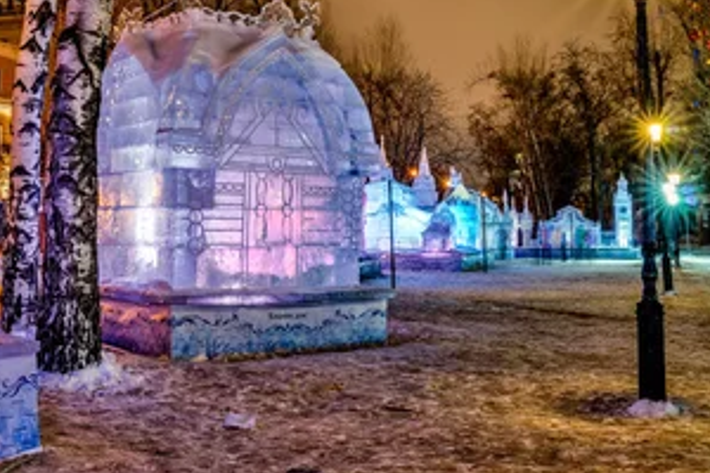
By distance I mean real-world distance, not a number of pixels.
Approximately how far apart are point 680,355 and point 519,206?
62.9m

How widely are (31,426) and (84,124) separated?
3566mm

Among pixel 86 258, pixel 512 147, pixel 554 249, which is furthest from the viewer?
pixel 512 147

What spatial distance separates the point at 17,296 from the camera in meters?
9.82

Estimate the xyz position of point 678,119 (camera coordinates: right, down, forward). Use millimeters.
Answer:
(18786, -7056, 56299)

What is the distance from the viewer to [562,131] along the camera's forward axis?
70218mm

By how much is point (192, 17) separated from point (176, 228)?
3336 millimetres

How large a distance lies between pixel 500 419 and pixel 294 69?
6.99m

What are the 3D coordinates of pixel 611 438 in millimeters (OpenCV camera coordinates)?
(2010, 1591, 7837)

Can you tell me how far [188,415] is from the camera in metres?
8.28

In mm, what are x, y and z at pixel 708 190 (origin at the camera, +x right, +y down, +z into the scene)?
(27870, -3945, 77303)

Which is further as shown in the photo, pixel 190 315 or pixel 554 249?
pixel 554 249

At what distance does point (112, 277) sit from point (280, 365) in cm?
338

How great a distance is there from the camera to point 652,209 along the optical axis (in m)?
9.53

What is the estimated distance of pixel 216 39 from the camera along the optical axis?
13.3 meters

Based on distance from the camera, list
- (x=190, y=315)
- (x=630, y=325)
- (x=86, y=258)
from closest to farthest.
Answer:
(x=86, y=258) → (x=190, y=315) → (x=630, y=325)

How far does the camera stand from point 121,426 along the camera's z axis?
7647mm

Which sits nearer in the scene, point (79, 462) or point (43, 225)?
point (79, 462)

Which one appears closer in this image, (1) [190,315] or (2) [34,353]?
(2) [34,353]

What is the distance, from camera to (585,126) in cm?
6628

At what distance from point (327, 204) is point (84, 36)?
6.09 meters

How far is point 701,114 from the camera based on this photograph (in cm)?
4910

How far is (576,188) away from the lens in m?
72.5
